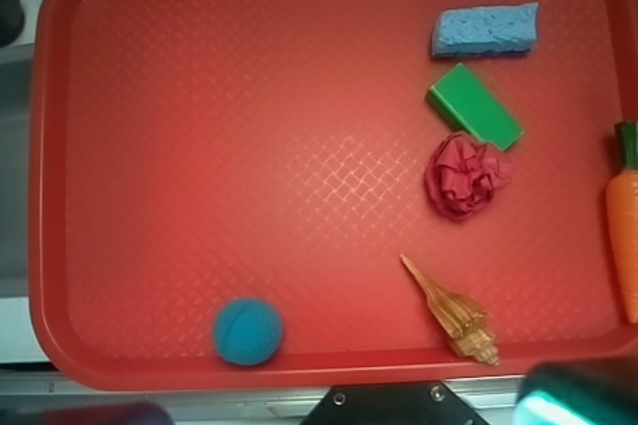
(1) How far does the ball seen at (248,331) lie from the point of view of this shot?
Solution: ~252 millimeters.
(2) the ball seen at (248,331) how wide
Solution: ~40 millimeters.
